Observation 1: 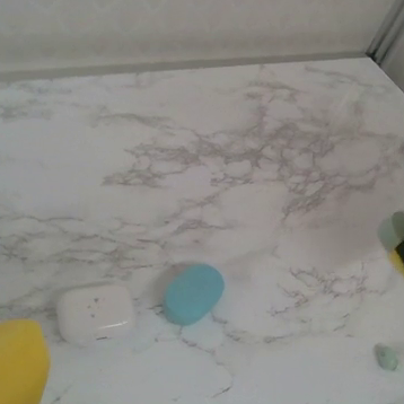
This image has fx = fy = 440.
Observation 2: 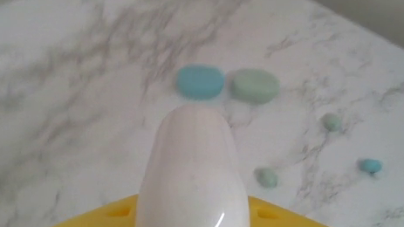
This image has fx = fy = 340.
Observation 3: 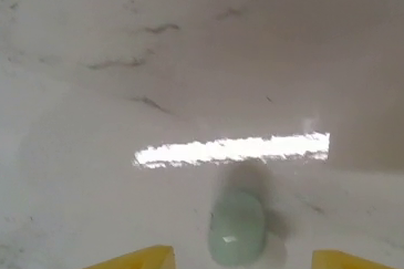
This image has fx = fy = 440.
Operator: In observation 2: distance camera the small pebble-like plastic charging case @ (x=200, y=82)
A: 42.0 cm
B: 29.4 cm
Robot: A: 42.0 cm
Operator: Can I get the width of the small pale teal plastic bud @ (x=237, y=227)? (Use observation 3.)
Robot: 1.5 cm
